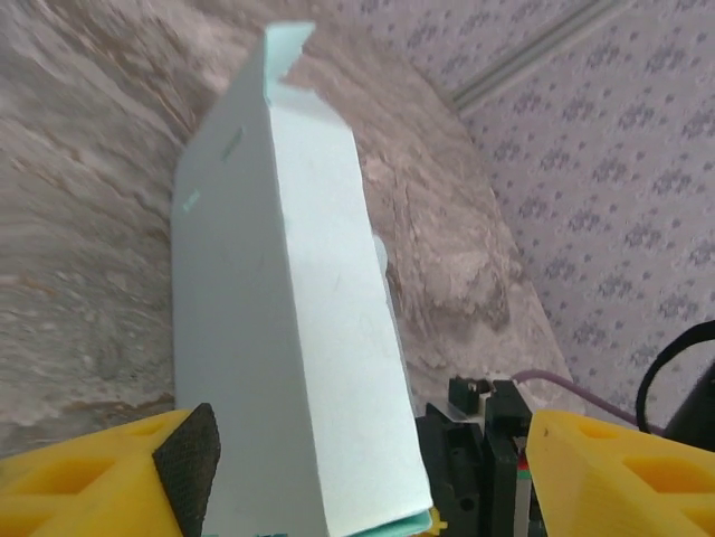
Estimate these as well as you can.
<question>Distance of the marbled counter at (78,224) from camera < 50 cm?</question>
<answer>yes</answer>
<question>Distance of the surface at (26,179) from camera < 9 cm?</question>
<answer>no</answer>
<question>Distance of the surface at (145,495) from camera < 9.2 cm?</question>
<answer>yes</answer>
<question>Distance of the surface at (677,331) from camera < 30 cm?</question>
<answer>no</answer>
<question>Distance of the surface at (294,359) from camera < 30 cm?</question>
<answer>yes</answer>
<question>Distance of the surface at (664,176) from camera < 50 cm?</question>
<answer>no</answer>
